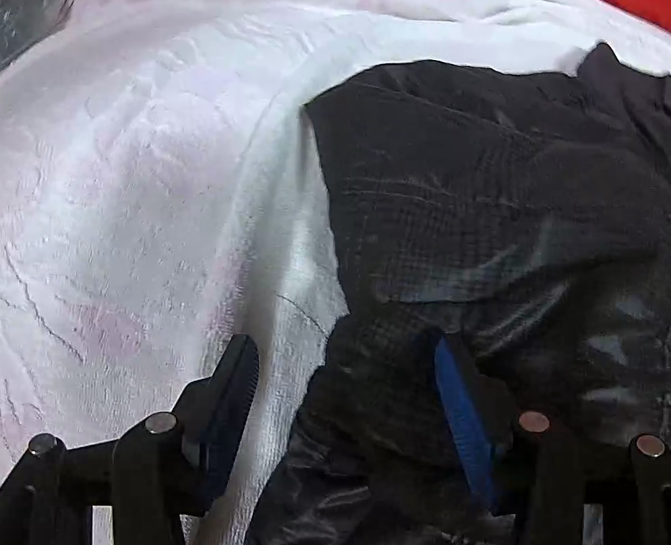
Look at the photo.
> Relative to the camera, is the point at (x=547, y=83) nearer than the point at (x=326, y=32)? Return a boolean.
True
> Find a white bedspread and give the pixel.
(x=77, y=212)
